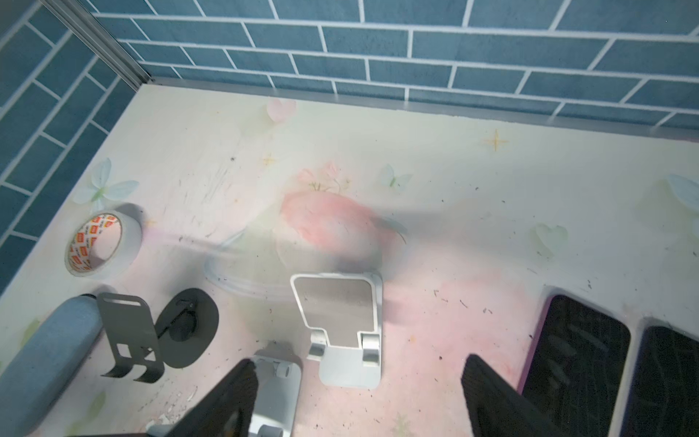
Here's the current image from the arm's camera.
### At which pixel can you see an empty white stand, and how far away, in mm? Write "N/A" for anything that's not in the picture.
(337, 314), 206 millimetres

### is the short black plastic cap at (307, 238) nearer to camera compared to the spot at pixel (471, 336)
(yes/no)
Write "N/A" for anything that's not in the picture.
N/A

